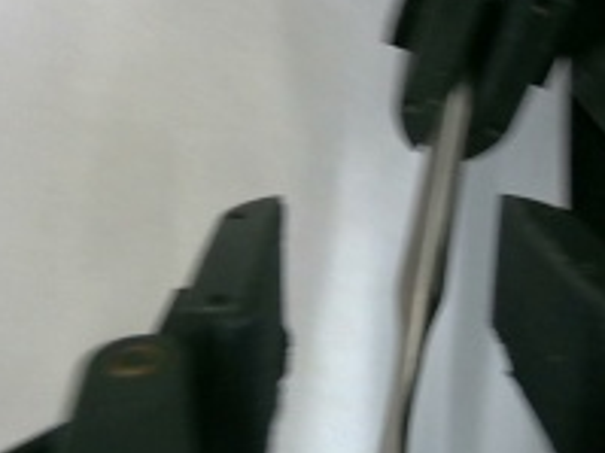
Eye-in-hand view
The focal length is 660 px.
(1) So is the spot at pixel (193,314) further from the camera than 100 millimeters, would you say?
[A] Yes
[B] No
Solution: B
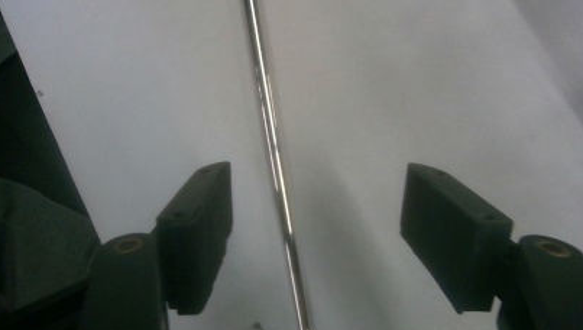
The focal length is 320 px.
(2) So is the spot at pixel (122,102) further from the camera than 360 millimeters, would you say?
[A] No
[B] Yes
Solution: A
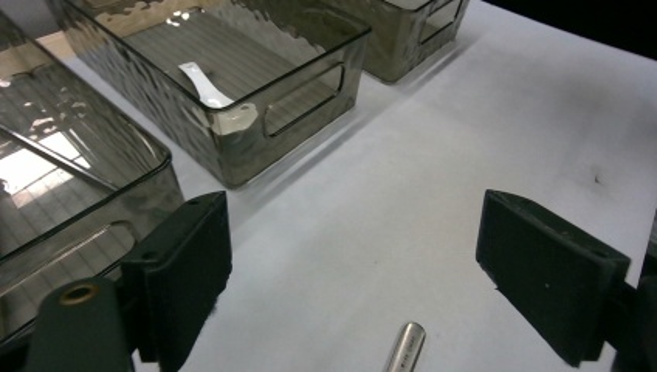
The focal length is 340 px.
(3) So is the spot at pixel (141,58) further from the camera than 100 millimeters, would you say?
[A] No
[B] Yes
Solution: B
